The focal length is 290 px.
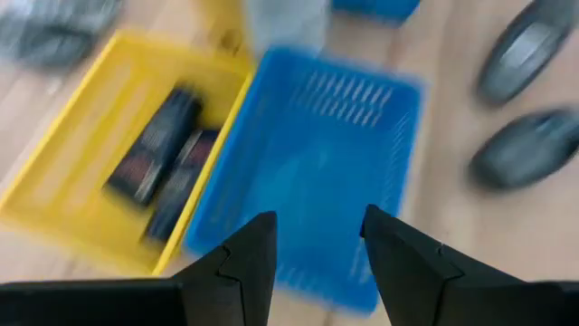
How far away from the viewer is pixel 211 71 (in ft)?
0.715

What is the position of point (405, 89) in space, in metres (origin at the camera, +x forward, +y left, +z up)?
(0.201, -0.078, 0.053)

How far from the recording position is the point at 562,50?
27.7 centimetres

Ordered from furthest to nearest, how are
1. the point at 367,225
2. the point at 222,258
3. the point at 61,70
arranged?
1. the point at 61,70
2. the point at 367,225
3. the point at 222,258

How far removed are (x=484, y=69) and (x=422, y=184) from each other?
119mm

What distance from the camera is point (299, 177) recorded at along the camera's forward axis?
0.789 ft

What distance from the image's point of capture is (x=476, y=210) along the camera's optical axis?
229 millimetres

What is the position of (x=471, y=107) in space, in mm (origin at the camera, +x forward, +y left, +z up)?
(259, -160, 53)

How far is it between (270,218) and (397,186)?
0.108 metres

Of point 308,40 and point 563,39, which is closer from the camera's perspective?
point 308,40

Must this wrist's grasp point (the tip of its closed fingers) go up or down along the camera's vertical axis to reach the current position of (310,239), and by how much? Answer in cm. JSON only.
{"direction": "down", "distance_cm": 3.7}

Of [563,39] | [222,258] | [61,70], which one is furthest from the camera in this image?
[61,70]

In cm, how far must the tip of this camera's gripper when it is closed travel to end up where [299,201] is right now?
12.4

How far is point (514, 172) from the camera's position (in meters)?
0.198

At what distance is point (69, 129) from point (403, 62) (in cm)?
27.8

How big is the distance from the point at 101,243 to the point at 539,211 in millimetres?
326

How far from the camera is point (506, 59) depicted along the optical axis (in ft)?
0.800

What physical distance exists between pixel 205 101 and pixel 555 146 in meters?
0.266

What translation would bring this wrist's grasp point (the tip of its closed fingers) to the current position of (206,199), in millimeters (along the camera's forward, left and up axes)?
(66, 61, -1)

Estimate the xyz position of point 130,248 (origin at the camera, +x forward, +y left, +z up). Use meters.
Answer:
(0.214, 0.118, -0.060)

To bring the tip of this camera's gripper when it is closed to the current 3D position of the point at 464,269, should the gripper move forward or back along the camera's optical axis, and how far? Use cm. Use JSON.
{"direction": "back", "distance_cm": 4.8}

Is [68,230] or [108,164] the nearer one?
[68,230]

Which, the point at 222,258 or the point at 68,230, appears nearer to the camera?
the point at 222,258

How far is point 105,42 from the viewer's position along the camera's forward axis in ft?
0.940

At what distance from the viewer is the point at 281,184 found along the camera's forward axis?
0.239 m

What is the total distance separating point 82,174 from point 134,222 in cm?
5.2

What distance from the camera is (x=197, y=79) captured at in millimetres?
229
